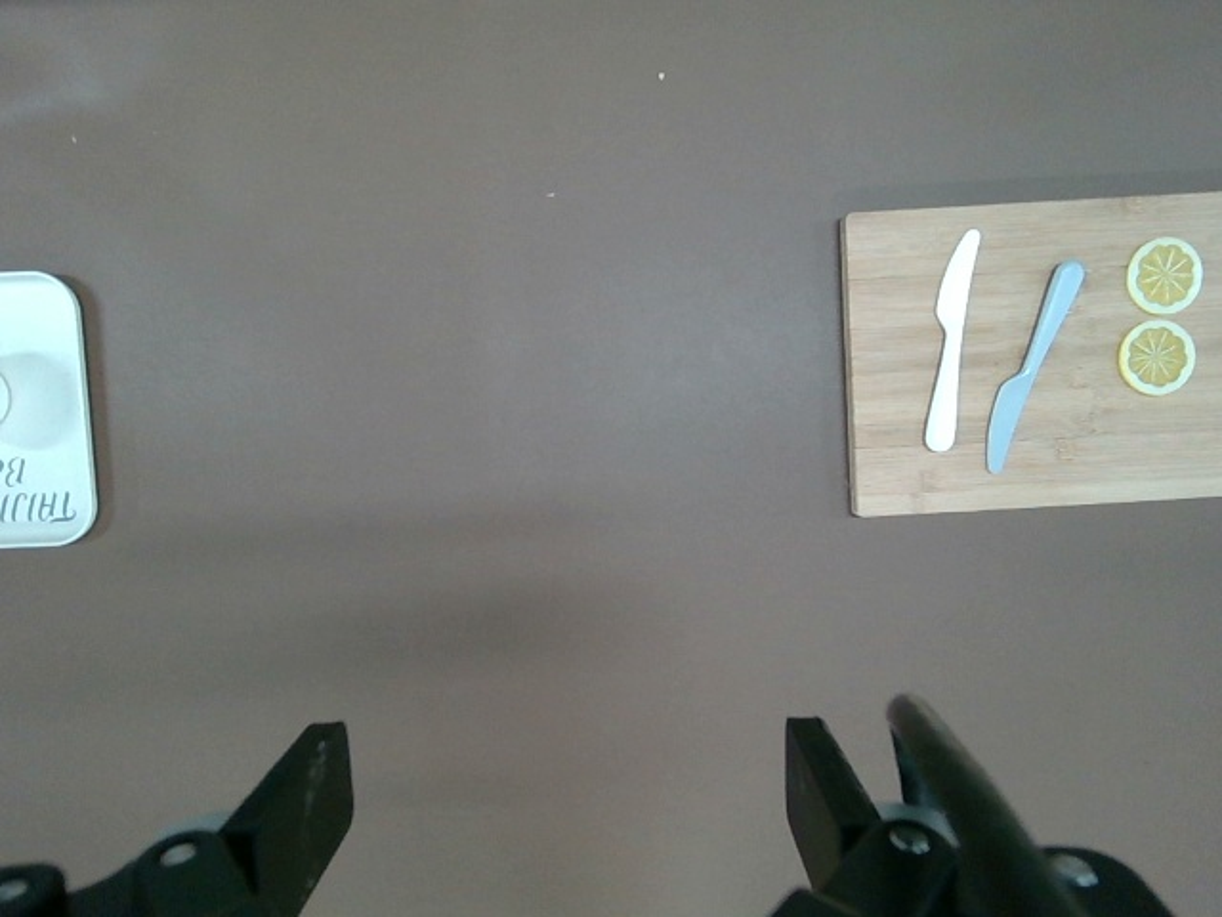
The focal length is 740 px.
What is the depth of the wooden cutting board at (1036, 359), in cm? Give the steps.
True size ~ 23.6 cm
Edge pixels: (1028, 203), (1045, 504)
Size in pixels = sqrt((1045 - 1028)**2 + (504 - 203)**2) = 301 px
Distance = focal length * true size / size in pixels = 740 * 23.6 / 301 = 58.0 cm
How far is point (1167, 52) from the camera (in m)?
0.57
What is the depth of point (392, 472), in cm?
59.8
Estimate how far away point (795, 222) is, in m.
0.58
